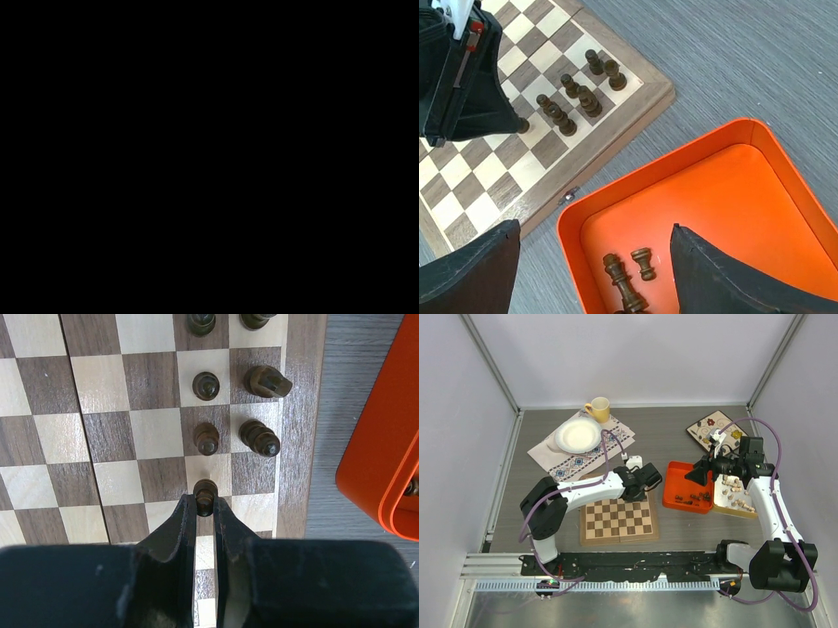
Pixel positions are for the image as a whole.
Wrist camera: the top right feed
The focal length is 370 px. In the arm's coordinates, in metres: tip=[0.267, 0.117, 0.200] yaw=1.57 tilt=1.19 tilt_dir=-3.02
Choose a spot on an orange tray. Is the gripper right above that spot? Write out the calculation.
Orange tray: at (785, 206)
Where the gripper would land: (657, 268)
Offset right in the picture ≈ 0.108 m
Offset up in the picture ≈ 0.048 m
Picture right, in the arm's axes = (cos(yaw), sin(yaw)) = (cos(1.57), sin(1.57)) = (0.001, 1.000)
Picture up, in the arm's axes = (-sin(yaw), cos(yaw)) = (-1.000, 0.001)
Move = offset right × picture right + offset up × picture up = 0.108 × (0.001, 1.000) + 0.048 × (-1.000, 0.001) = (-0.048, 0.108) m
Goal = tip + move = (0.267, 0.117) + (-0.048, 0.108) = (0.219, 0.225) m
Distance to move = √((-0.048)² + 0.108²) = 0.118 m
Lined up (within 0.02 m)? 0.118 ≥ 0.02, so no
